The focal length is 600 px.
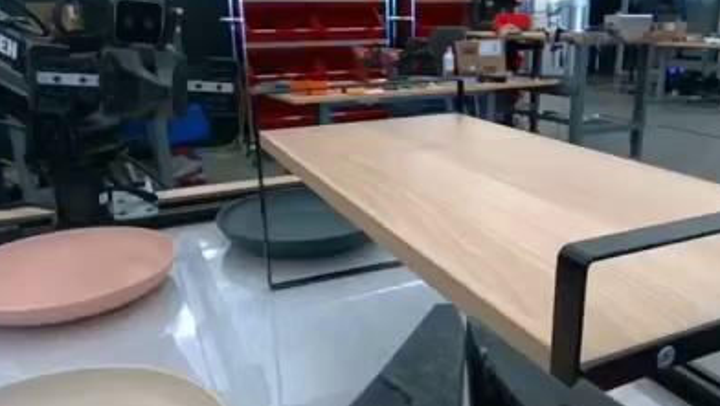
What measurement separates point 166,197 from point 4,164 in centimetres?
227.9

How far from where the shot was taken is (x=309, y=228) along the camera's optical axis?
2.237ft

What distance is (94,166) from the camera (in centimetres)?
68.6

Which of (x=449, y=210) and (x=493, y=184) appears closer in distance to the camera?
(x=449, y=210)

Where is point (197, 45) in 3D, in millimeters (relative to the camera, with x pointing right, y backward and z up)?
(-1042, -3940, 1016)

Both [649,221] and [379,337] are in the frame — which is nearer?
[649,221]

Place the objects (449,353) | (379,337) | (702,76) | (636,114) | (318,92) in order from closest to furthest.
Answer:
(449,353)
(379,337)
(318,92)
(636,114)
(702,76)

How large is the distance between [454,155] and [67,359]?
320mm

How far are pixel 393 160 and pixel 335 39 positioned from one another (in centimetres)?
381.4

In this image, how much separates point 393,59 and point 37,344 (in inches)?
124.46

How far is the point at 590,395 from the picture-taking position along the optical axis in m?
0.07

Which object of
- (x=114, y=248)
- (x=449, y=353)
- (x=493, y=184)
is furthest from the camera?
(x=114, y=248)

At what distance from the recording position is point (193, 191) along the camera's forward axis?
851 mm

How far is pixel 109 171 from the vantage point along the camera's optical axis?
27.92 inches

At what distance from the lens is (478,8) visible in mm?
4191

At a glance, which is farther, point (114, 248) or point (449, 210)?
point (114, 248)

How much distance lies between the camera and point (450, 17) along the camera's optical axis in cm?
431.8

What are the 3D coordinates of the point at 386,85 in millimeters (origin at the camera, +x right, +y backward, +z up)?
(154, -3340, 653)

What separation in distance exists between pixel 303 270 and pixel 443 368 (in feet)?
1.67

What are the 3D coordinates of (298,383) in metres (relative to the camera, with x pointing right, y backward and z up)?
(-0.041, -0.405, -0.123)

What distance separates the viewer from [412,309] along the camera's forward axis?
1.637 feet

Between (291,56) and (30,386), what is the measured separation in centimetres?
379.8

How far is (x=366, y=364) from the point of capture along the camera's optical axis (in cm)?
42.3
